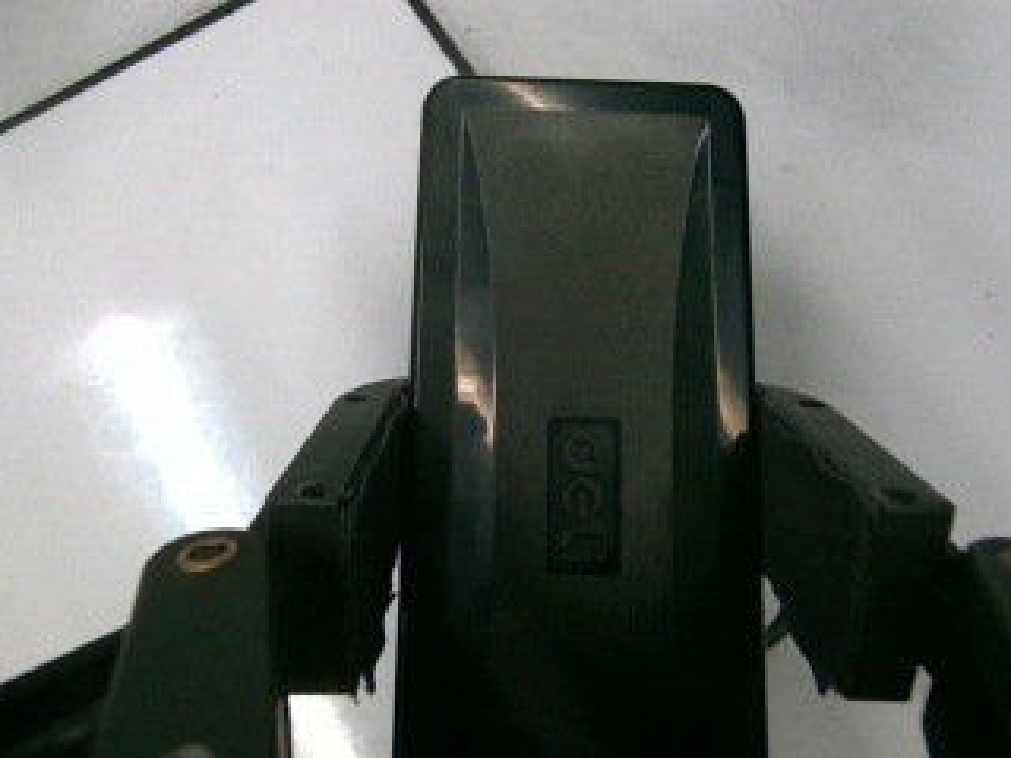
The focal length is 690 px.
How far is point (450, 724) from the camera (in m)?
0.077
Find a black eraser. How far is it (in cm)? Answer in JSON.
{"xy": [579, 412], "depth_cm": 8.1}
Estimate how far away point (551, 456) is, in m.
0.080
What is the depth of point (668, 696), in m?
0.076
